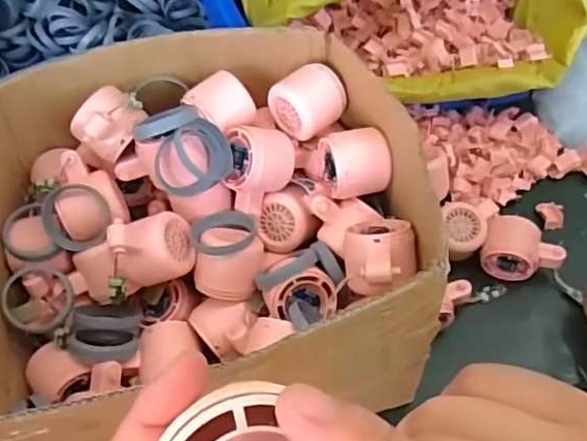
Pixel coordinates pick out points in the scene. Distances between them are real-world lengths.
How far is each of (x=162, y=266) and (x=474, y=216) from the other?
342mm

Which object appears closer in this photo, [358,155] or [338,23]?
[358,155]

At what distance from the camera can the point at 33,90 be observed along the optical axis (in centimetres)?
53.1

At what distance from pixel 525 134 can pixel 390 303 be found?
1.542 ft

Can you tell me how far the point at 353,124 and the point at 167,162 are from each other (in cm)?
18.1

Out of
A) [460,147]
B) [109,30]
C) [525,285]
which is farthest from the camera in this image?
[109,30]

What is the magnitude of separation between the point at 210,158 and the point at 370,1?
37.6 centimetres

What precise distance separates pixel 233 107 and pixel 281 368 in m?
0.264

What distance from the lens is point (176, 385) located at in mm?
166

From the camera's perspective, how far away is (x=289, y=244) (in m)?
0.560

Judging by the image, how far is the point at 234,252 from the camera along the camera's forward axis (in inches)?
20.59

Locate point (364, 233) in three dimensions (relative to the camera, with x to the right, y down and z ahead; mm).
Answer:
(59, 11, 496)

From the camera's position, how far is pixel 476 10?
2.605 feet

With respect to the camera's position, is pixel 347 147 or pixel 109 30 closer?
pixel 347 147

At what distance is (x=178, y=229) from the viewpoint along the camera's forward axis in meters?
0.525

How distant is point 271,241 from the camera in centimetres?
56.5

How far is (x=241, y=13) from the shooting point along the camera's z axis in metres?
0.763

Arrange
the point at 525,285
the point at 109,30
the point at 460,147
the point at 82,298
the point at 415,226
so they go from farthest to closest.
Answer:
the point at 109,30
the point at 460,147
the point at 525,285
the point at 82,298
the point at 415,226

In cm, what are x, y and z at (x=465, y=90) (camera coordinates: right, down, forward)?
(20.7, -15.7, 71.5)

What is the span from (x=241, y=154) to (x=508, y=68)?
1.245ft

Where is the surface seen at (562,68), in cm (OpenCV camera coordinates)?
(33.0, -18.6, 72.8)

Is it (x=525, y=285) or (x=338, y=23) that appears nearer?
(x=525, y=285)

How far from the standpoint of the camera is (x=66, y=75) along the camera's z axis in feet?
1.759
